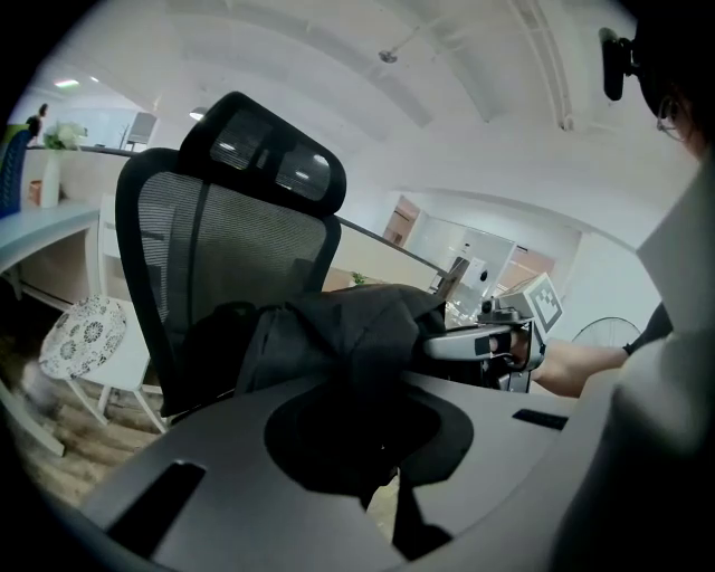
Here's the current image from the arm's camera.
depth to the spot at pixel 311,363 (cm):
9
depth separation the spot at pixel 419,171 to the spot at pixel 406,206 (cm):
137
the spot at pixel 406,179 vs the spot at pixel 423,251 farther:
spot at pixel 423,251
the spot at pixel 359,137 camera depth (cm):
329
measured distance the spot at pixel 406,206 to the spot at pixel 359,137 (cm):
206
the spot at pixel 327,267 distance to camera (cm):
52
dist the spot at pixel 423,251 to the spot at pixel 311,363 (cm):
473
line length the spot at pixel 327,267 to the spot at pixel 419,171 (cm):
316
